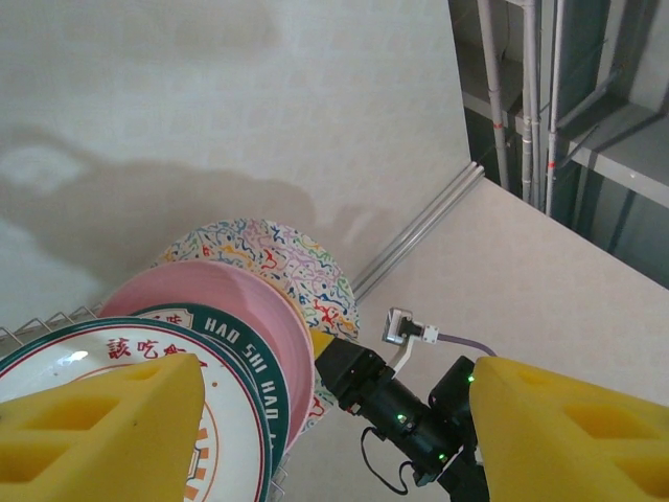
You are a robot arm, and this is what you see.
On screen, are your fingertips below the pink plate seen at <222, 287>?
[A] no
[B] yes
B
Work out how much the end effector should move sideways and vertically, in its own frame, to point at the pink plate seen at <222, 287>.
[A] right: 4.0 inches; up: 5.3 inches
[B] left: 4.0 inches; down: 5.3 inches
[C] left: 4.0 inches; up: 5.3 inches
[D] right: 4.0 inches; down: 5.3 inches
B
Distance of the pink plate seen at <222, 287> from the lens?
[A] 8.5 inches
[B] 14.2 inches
B
